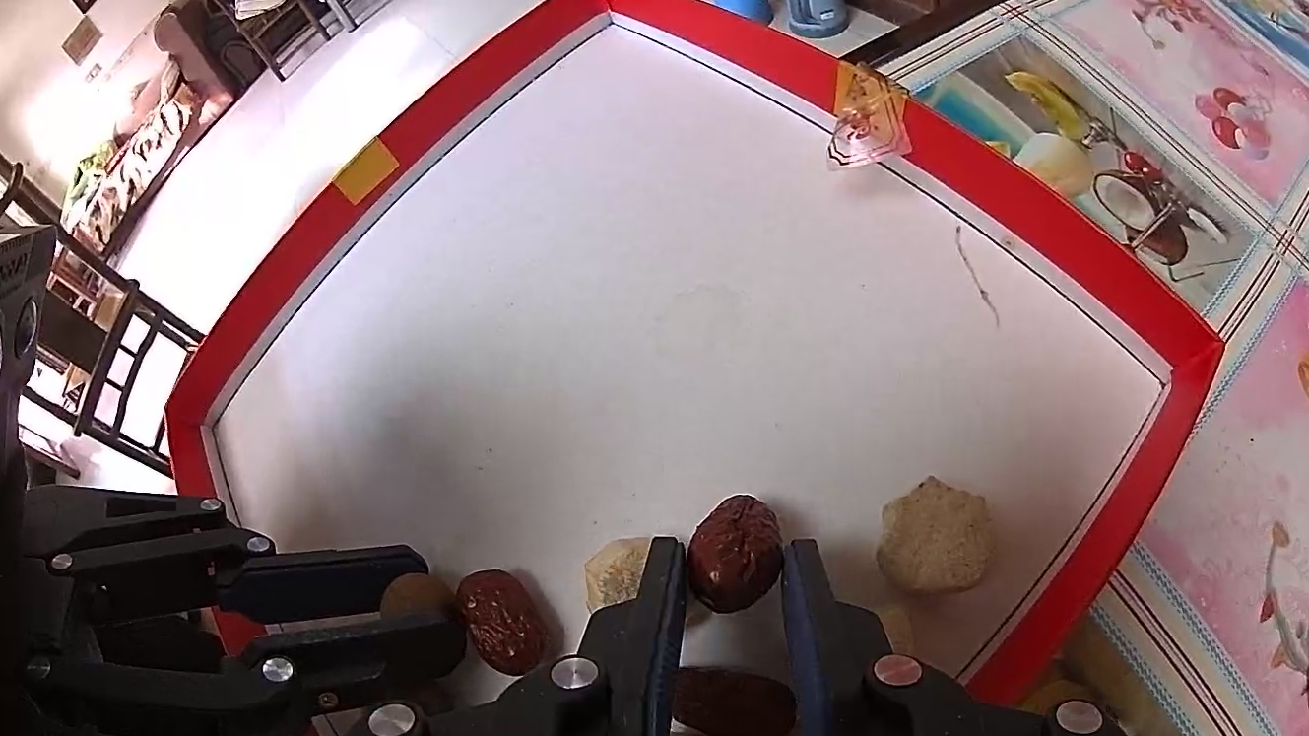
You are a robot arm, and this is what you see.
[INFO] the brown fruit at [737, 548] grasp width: 0.023 m.
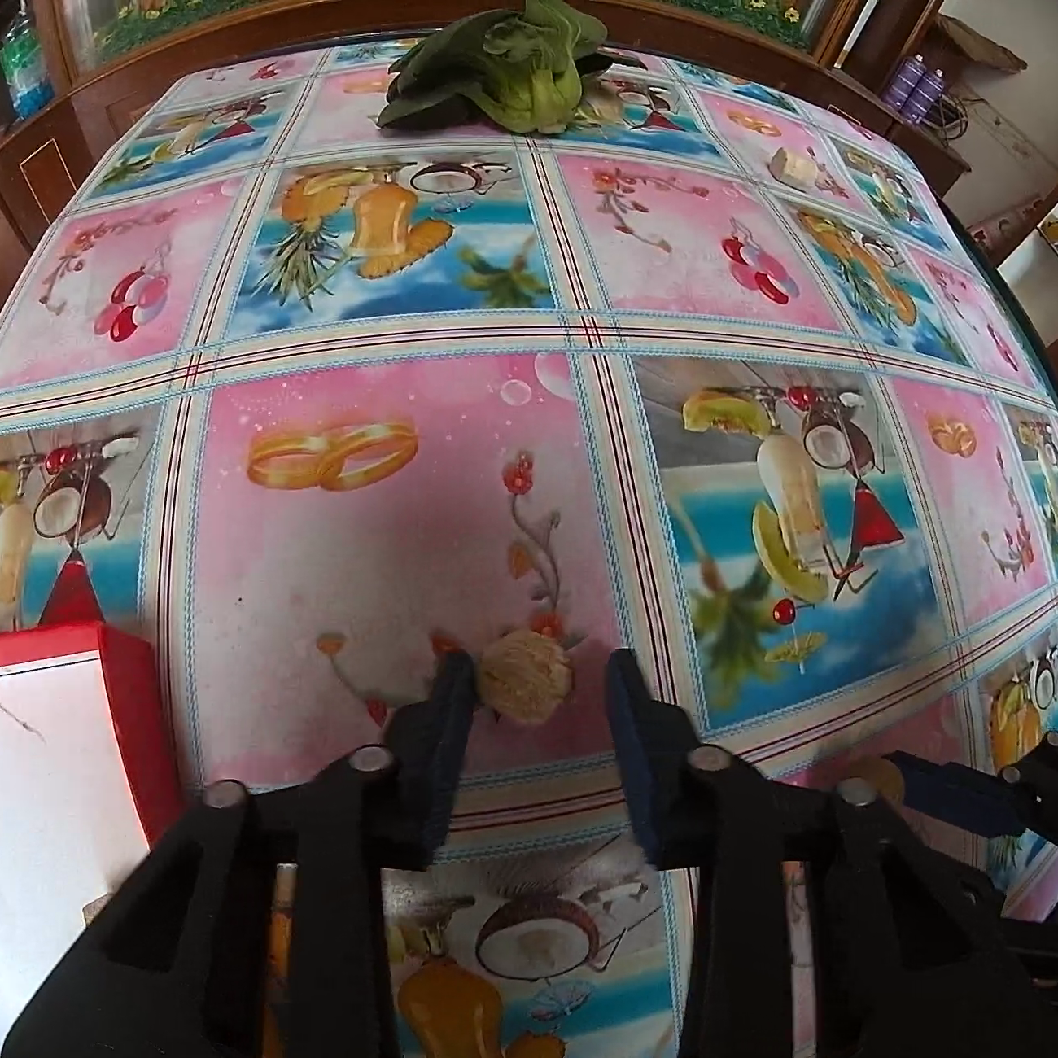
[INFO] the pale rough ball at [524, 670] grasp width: 0.023 m.
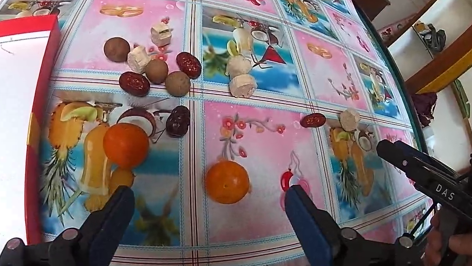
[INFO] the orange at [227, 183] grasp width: 0.033 m.
